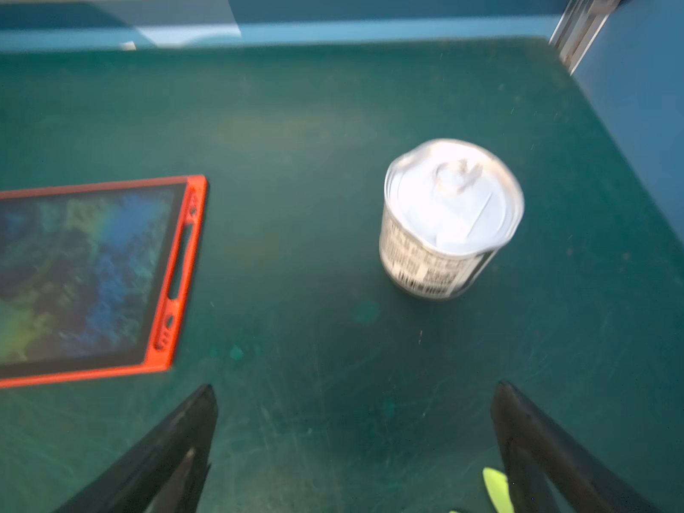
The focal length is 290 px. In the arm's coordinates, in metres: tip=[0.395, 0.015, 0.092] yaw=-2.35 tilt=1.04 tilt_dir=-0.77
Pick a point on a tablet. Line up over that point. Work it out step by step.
Tablet: at (66, 266)
Spot straight below the gripper: (351, 419)
Error right in the picture ≈ -0.211 m
Error up in the picture ≈ 0.088 m
Picture right, in the arm's axes = (cos(yaw), sin(yaw)) = (cos(-2.35), sin(-2.35)) = (-0.703, -0.711)
Picture up, in the arm's axes = (-sin(yaw), cos(yaw)) = (0.711, -0.703)
Move = error right * picture right + error up * picture up = -0.211 * (-0.703, -0.711) + 0.088 * (0.711, -0.703) = (0.211, 0.088) m
New position = tip + move = (0.395, 0.015) + (0.211, 0.088) = (0.606, 0.103) m
Length of the move = sqrt(0.211^2 + 0.088^2) = 0.229 m
Lined up before moving (within 0.02 m)? 0.229 >= 0.02, so no
